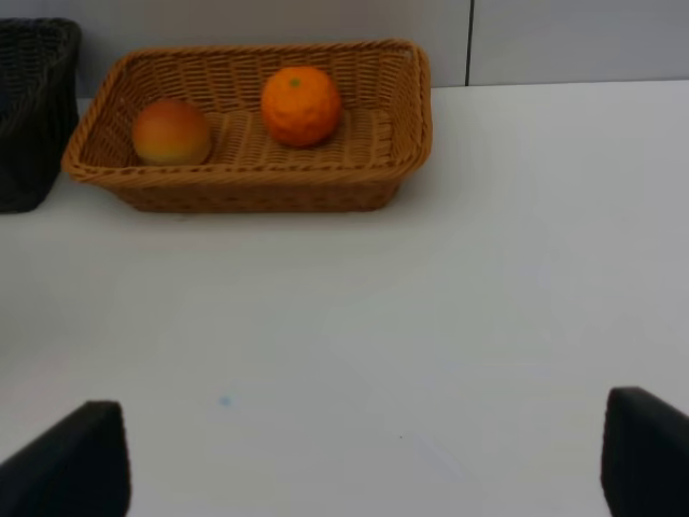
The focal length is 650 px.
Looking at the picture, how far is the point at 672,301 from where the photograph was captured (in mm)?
468

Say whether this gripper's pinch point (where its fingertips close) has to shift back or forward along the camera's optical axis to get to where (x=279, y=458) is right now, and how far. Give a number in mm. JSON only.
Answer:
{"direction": "forward", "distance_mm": 289}

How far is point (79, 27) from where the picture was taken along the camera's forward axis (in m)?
0.593

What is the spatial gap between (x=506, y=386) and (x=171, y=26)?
44.4cm

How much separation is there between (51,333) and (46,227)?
0.384 ft

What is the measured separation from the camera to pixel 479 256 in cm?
50.8

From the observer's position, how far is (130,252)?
21.13 inches

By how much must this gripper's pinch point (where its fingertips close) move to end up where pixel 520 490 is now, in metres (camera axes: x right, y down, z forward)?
(0.099, 0.105, 0.266)

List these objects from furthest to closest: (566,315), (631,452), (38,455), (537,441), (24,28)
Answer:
(24,28) > (566,315) > (537,441) > (631,452) > (38,455)

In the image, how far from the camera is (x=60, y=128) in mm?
581

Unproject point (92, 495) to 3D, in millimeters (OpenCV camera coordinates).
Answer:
(-38, 35, 99)

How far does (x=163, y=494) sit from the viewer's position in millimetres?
399

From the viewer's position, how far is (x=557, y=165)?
0.572 meters

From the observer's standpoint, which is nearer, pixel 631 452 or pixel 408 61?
pixel 631 452

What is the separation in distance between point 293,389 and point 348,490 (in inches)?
3.11

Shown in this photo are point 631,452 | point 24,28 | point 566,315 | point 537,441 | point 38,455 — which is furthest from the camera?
point 24,28

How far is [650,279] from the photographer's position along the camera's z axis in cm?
48.2

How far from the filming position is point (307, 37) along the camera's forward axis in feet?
2.046

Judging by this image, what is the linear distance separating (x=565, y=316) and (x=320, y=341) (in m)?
0.174

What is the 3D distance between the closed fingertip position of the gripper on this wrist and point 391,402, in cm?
31.7

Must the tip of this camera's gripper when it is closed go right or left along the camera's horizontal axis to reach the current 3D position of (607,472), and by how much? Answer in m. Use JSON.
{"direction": "right", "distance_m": 0.046}

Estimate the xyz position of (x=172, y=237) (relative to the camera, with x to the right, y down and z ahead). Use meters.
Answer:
(-0.144, -0.019, 0.546)

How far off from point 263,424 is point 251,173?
0.186 metres

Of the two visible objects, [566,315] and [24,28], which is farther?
[24,28]

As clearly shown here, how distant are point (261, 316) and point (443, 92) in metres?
0.313

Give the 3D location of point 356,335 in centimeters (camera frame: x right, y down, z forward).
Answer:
(0.7, 5.4, 46.7)
